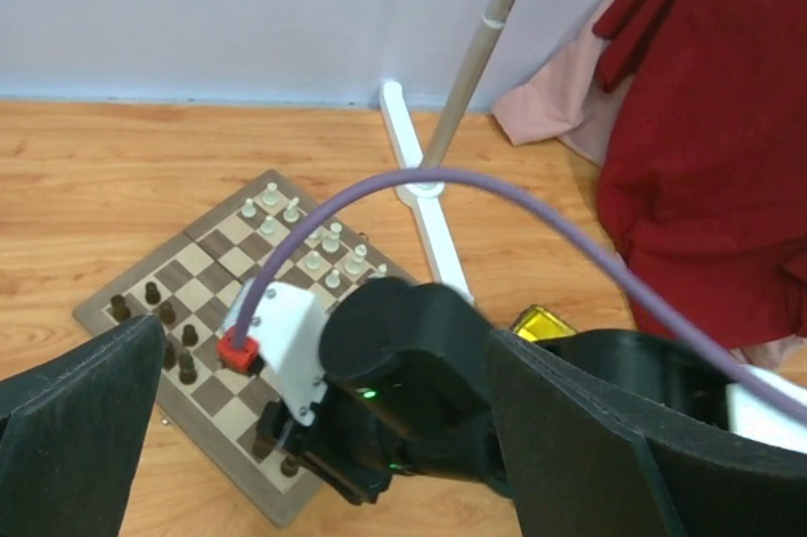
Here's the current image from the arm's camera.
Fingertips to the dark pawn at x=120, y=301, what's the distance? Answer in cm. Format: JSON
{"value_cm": 43.8}
